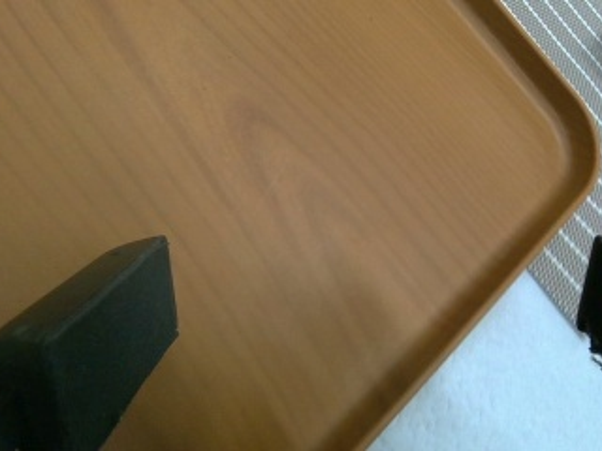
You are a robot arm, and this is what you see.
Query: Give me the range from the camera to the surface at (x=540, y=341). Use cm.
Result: ~16 centimetres
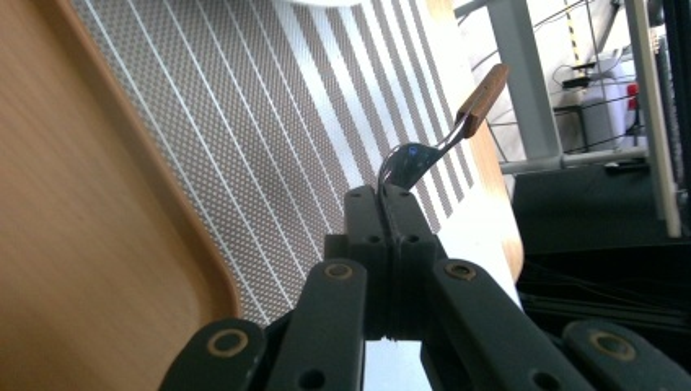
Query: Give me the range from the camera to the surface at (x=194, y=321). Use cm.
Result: ~12 centimetres
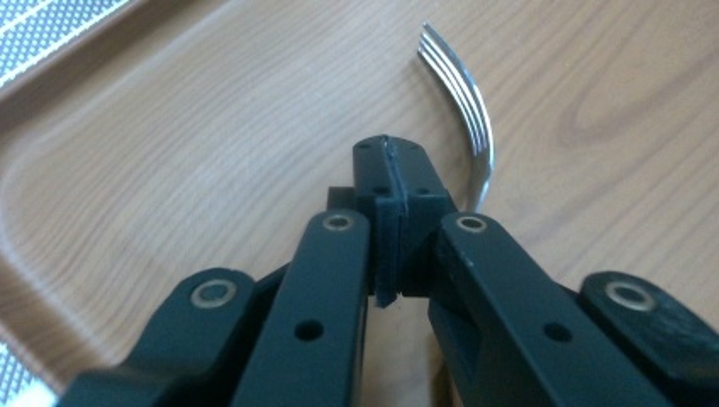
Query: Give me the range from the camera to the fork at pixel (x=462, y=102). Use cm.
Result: ~13 centimetres
